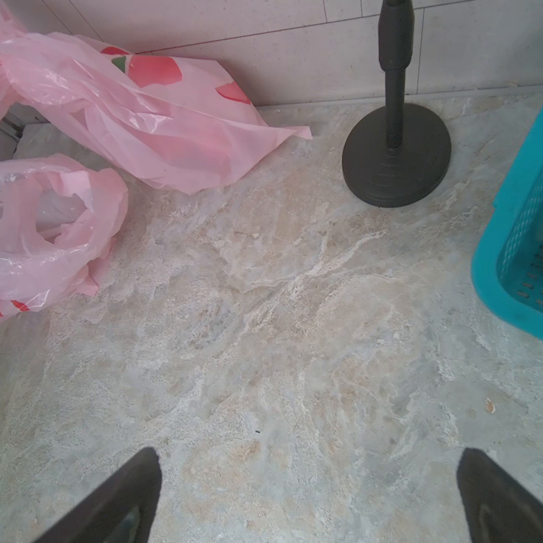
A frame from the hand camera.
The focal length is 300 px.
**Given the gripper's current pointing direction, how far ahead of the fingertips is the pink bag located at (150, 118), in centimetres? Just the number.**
26.9

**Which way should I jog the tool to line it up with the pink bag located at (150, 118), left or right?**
left

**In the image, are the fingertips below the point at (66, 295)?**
yes

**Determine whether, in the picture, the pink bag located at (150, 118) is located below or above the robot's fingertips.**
above

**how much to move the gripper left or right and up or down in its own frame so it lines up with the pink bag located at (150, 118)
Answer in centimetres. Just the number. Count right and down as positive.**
-15.9, -8.9

